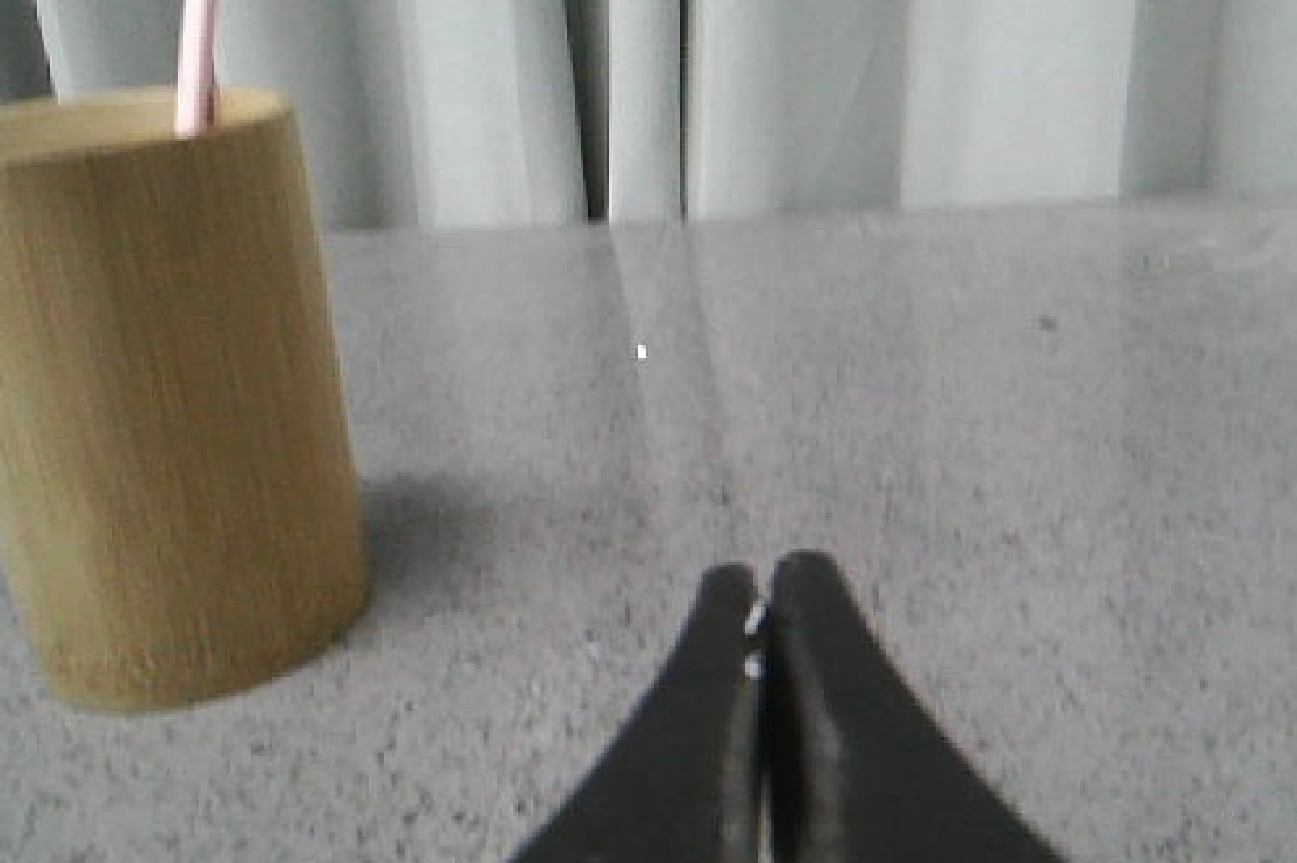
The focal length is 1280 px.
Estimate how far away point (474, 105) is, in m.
0.682
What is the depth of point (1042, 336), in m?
0.500
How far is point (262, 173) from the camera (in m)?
0.283
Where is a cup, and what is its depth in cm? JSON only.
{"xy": [132, 288], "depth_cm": 26.6}
